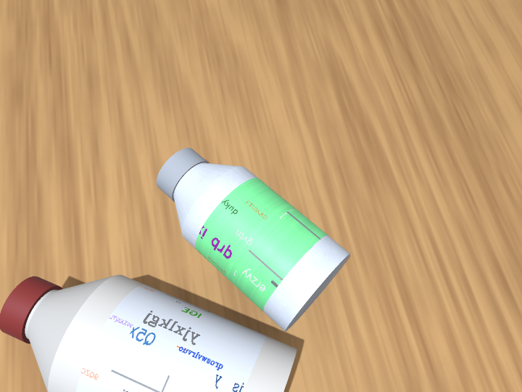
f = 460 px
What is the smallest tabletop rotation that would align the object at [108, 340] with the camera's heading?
about 68°
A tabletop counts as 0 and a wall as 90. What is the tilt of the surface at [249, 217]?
about 1°
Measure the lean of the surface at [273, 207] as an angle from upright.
about 60°
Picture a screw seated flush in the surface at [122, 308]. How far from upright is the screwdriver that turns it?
about 31°
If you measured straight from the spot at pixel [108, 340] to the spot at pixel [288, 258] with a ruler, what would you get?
about 8.8 cm
